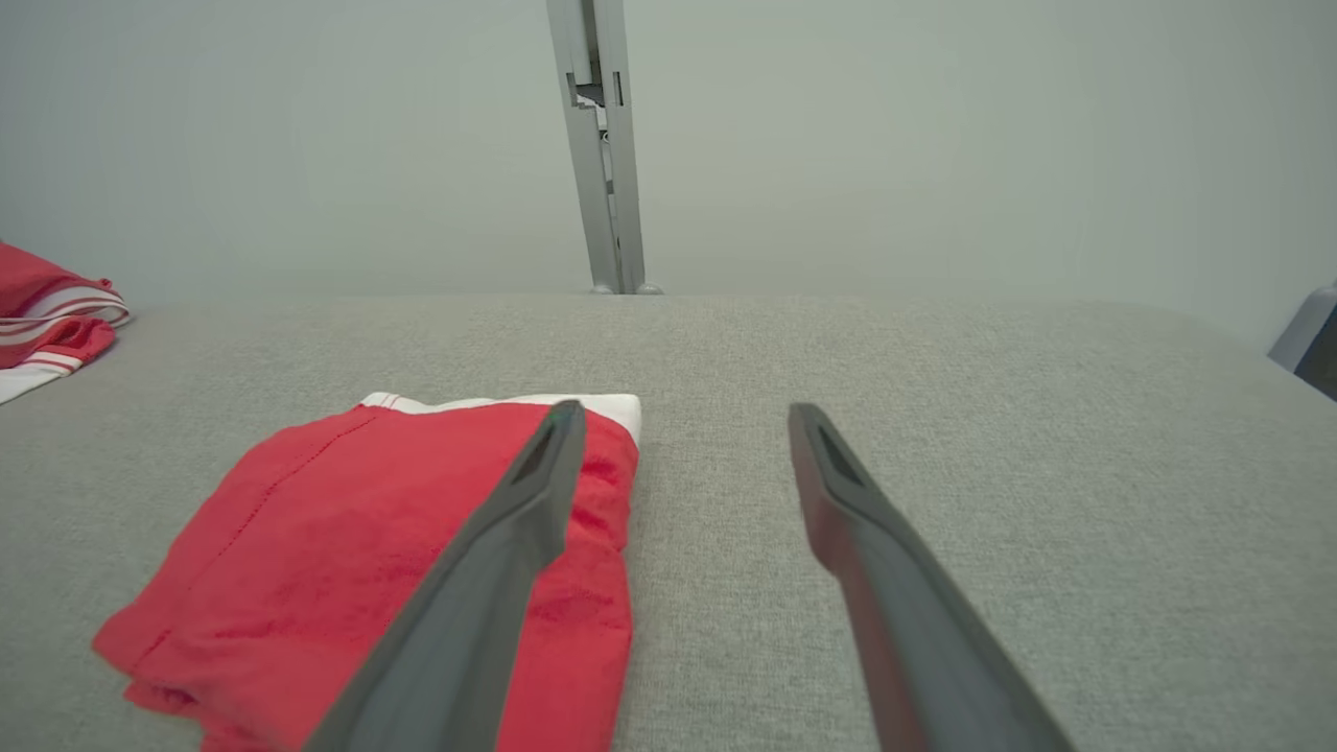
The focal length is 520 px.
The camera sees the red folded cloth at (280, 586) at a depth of 16.0cm.
